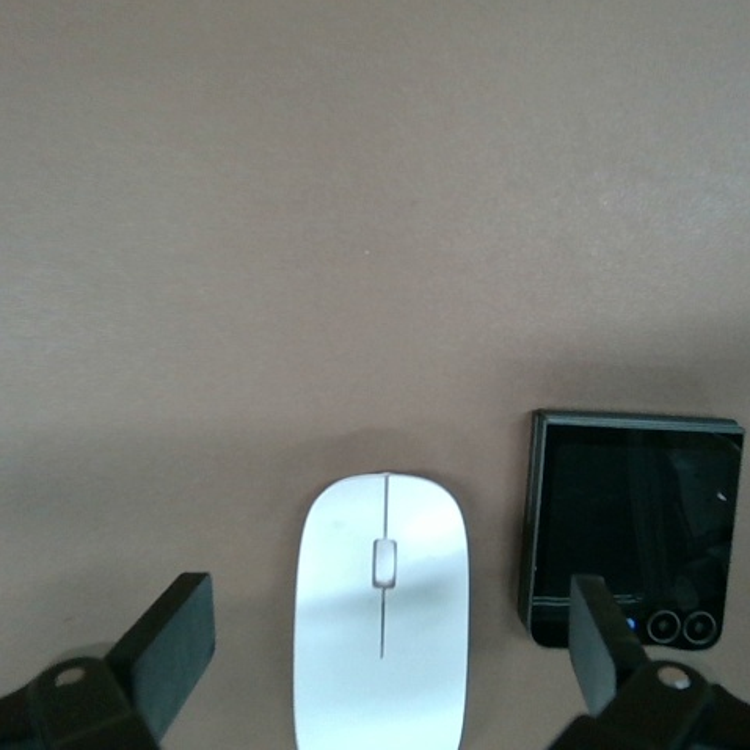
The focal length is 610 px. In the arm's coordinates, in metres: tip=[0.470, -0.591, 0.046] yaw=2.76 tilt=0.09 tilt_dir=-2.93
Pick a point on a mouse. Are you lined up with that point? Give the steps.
Mouse: at (382, 568)
Spot straight below the gripper: (390, 573)
Offset right in the picture ≈ -0.003 m
Offset up in the picture ≈ 0.001 m
Picture right, in the arm's axes = (cos(yaw), sin(yaw)) = (cos(2.76), sin(2.76)) = (-0.928, 0.372)
Picture up, in the arm's axes = (-sin(yaw), cos(yaw)) = (-0.372, -0.928)
Move = offset right * picture right + offset up * picture up = -0.003 * (-0.928, 0.372) + 0.001 * (-0.372, -0.928) = (0.002, -0.002) m
Goal = tip + move = (0.470, -0.591) + (0.002, -0.002) = (0.472, -0.593) m
Distance to move = sqrt(0.002^2 + (-0.002)^2) = 0.003 m
Lined up (within 0.02 m)? 0.003 < 0.02, so yes
